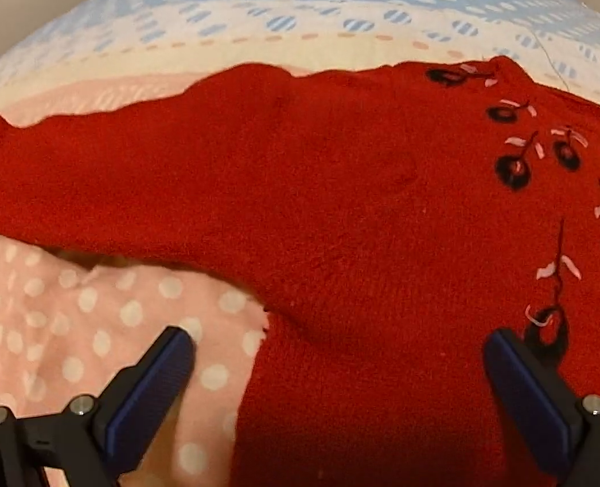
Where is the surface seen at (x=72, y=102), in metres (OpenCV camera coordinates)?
(-0.206, -0.121, 0.245)

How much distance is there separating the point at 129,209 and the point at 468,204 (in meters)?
0.154

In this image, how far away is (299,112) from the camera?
187mm

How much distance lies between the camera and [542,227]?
0.421ft

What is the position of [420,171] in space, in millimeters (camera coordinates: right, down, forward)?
(56, -33, 153)

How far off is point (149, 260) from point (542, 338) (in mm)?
153

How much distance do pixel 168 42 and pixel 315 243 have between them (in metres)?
0.300

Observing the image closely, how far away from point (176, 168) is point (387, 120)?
0.115m

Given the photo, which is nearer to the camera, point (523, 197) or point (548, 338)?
point (548, 338)

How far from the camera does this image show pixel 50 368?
0.108 metres

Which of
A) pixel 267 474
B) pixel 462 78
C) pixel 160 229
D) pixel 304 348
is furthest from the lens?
pixel 462 78

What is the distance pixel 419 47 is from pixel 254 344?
0.268 metres

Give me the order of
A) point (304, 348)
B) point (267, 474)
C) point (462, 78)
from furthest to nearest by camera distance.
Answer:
point (462, 78), point (304, 348), point (267, 474)

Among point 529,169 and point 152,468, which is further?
point 529,169

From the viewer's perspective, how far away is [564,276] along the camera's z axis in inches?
4.41

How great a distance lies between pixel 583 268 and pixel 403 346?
0.091m

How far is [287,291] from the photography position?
0.383 feet

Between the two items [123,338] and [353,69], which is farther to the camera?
[353,69]

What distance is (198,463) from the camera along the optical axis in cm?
8.7

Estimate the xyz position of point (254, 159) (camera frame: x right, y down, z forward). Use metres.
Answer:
(-0.022, -0.040, 0.164)

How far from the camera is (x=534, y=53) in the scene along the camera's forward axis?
26.1cm

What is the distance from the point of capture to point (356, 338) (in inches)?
4.15

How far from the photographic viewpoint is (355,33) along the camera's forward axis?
0.887 ft
